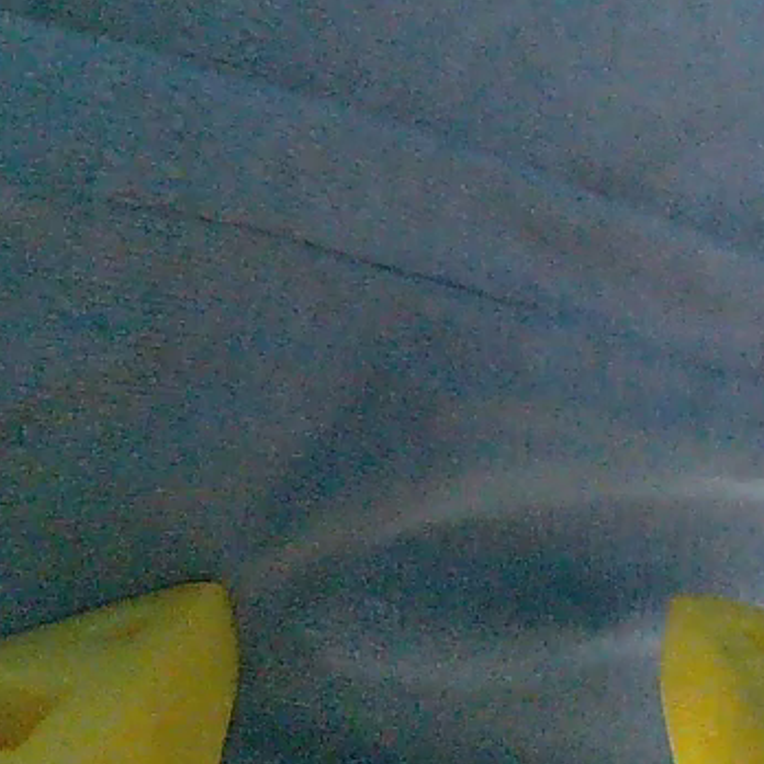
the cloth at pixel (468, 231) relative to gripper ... 0.2 centimetres right, 3.9 centimetres up, 2.2 centimetres forward.
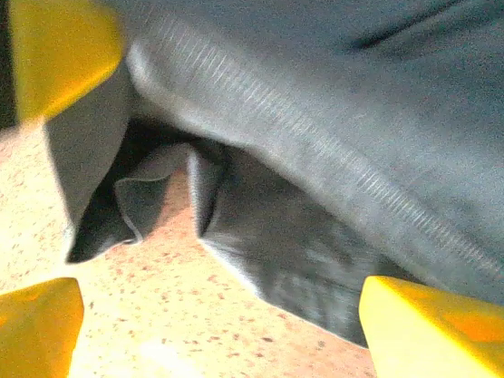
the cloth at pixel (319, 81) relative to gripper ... 3.1 centimetres right, 4.6 centimetres up, 4.4 centimetres forward.
